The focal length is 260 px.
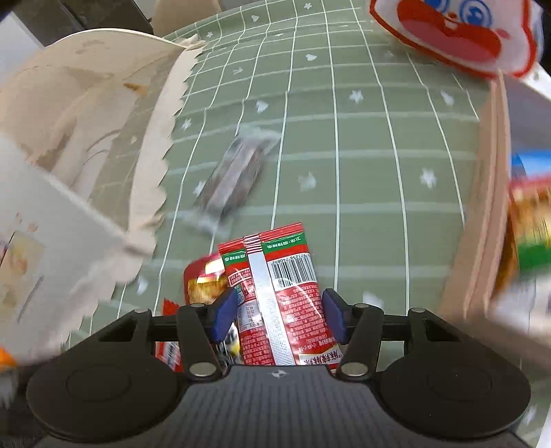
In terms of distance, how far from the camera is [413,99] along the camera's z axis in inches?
8.25

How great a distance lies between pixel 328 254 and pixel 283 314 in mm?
63

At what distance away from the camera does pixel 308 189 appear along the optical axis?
203mm

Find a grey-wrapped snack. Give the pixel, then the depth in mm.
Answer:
(234, 179), 228 mm

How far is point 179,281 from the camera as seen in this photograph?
0.206m

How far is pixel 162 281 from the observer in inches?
8.29

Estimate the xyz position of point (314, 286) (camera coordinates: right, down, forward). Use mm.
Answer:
(20, 31, 147)

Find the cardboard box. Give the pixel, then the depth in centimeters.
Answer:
(482,206), 12.1 centimeters

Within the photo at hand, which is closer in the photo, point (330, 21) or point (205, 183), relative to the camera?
point (205, 183)

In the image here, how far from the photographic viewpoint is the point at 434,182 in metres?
0.175

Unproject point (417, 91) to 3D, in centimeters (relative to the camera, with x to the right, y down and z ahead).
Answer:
(14.5, -14.8, 21.2)

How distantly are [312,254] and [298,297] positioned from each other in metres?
0.048

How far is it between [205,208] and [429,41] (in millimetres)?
308

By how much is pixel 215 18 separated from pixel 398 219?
50.8cm

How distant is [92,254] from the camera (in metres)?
0.221

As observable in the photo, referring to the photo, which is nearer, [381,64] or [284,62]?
[381,64]

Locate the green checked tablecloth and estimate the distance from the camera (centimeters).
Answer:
(362, 155), 20.2 centimeters

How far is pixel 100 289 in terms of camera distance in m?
0.224

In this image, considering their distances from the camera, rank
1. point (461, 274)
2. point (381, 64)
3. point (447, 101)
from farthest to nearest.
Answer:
point (381, 64), point (447, 101), point (461, 274)

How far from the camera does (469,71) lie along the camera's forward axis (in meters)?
0.192
